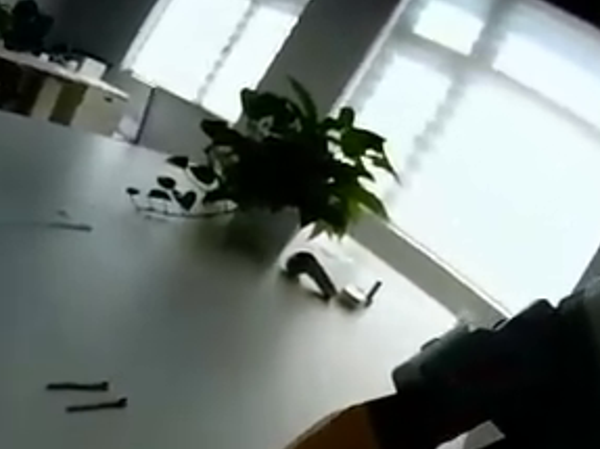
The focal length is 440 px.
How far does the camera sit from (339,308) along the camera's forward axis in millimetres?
904

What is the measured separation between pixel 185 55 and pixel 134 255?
11.237 ft

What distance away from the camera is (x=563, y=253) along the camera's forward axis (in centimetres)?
212.6

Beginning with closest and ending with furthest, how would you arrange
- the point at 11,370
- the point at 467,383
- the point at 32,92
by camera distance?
the point at 467,383
the point at 11,370
the point at 32,92

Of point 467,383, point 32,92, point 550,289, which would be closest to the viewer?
point 467,383

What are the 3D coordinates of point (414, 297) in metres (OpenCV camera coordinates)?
(0.432, 0.258, 1.591)

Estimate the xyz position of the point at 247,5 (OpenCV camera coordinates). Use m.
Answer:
(-0.355, -1.842, 3.338)

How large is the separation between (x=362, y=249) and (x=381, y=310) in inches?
30.59

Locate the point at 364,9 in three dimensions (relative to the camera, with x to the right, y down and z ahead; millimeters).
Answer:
(482, -1471, 2736)

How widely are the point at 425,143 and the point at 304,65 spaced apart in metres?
0.96

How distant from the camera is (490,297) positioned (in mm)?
2240

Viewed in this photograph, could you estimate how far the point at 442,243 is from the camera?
2425 millimetres

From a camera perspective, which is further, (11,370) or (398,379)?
(11,370)

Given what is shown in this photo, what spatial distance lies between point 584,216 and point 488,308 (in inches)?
30.64

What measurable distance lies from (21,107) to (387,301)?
11.370 feet

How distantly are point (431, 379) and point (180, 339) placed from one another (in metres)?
0.36

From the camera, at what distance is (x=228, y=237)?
914mm

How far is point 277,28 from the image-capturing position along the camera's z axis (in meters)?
3.18

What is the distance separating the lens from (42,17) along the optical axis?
287.6cm

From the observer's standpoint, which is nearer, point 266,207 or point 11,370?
point 11,370

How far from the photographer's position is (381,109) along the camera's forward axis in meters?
2.68

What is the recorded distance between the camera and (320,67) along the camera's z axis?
280.7 centimetres

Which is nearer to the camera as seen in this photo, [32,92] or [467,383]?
[467,383]
